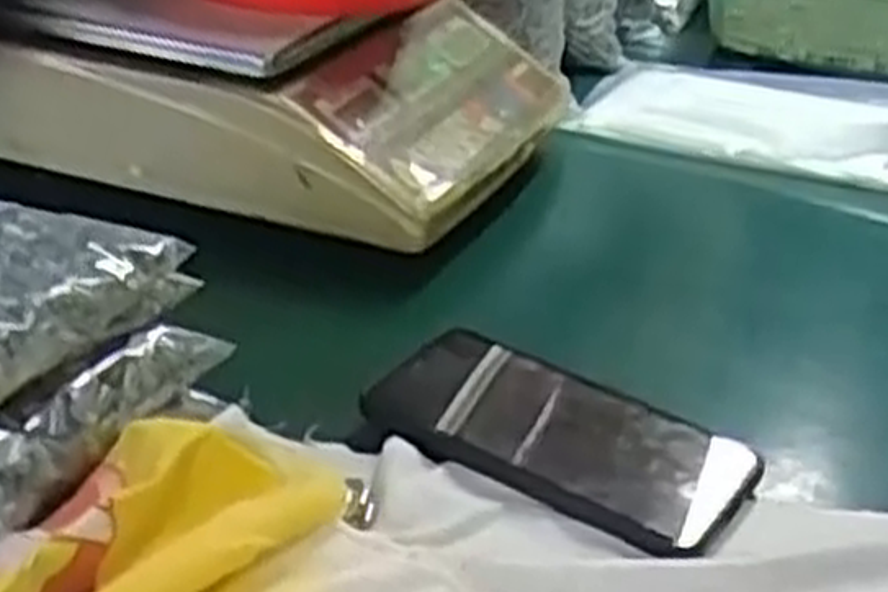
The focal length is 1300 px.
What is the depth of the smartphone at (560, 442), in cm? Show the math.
Edges: (391, 370), (736, 514)
Real size across the view ≈ 16.1 cm
Size in pixels = √((736 - 391)² + (514 - 370)²) = 374 px
Distance from the camera = focal length · real size / size in pixels = 1300 · 16.1 / 374 = 56.0 cm
